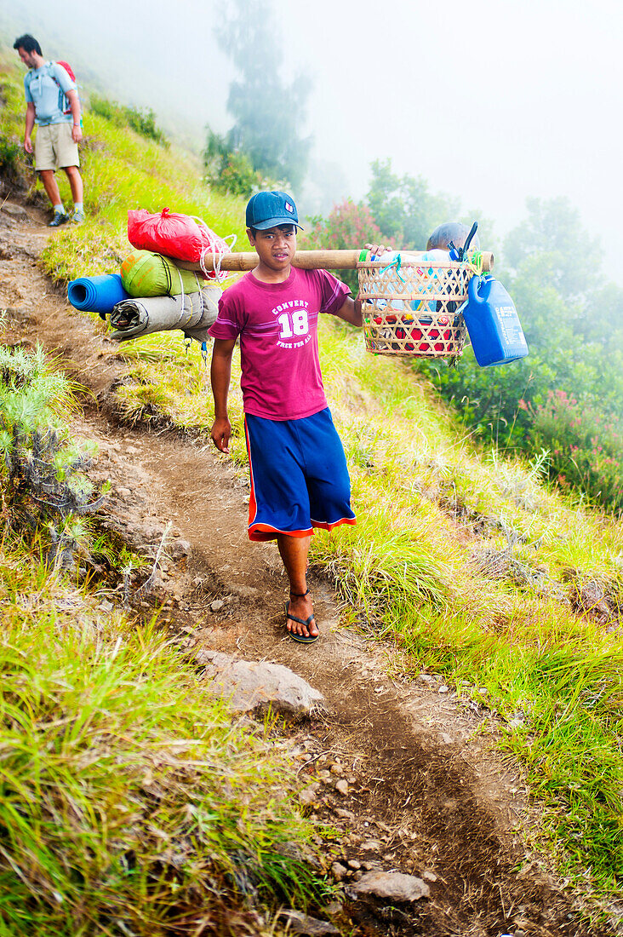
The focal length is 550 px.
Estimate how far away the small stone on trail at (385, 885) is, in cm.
169.4
